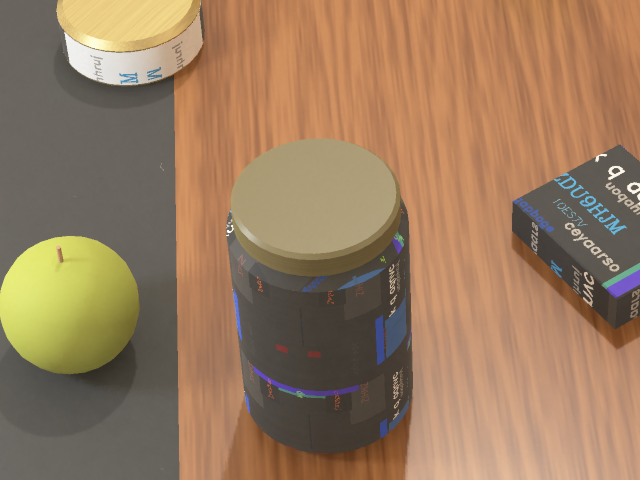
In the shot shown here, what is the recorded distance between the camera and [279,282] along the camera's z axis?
1.00m

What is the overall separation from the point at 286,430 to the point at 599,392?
0.531 feet

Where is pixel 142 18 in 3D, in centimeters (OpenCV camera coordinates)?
(-10.3, -12.8, 127.3)

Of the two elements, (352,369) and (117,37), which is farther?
(117,37)

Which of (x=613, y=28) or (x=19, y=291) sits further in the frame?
(x=613, y=28)

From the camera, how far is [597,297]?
1139 millimetres

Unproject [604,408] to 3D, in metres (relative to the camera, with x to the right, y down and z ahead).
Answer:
(0.143, 0.085, 1.104)

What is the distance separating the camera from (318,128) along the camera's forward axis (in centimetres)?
125.4

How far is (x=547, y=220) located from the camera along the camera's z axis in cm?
116.1

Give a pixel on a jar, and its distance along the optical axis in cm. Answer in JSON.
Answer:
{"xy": [322, 294], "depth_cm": 99.9}

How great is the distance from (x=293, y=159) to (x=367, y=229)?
5.8cm

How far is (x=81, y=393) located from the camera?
44.38 inches

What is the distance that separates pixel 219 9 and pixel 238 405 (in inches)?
12.20

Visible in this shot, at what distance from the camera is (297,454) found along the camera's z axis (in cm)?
109.3

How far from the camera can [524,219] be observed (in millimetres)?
1171

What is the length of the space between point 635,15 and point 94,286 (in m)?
0.40

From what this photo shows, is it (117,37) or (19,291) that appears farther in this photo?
(117,37)

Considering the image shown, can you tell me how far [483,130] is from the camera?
4.088 ft
